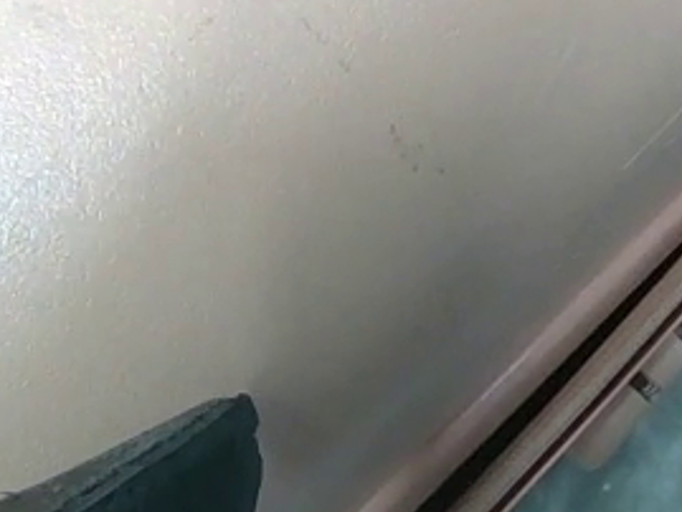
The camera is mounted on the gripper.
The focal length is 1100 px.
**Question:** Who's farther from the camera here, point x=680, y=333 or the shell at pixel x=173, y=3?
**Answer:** point x=680, y=333

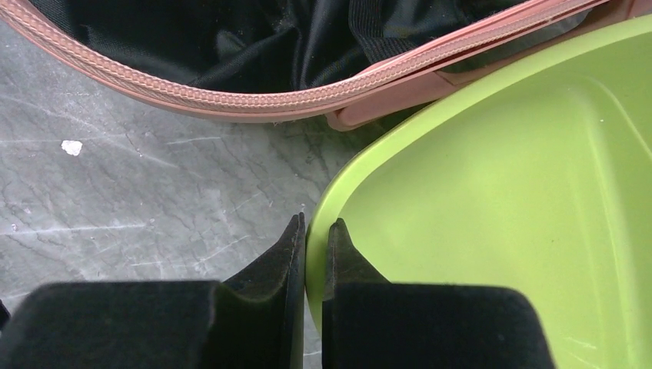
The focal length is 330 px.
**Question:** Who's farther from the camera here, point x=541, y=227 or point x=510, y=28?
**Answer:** point x=541, y=227

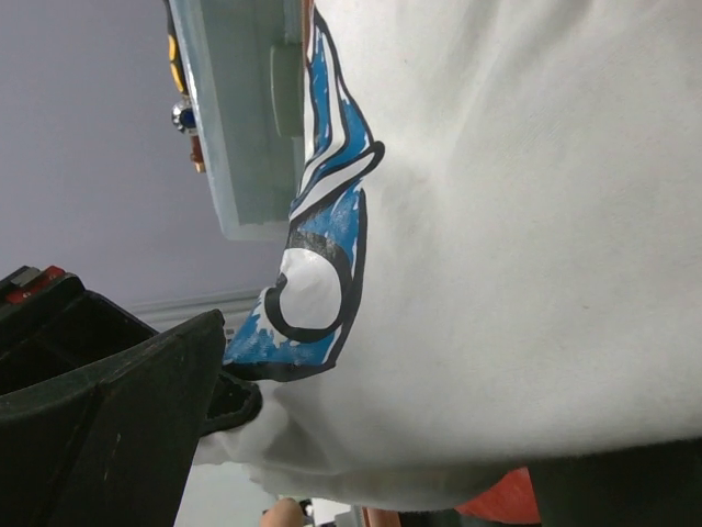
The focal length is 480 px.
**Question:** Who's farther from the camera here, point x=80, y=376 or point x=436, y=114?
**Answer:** point x=436, y=114

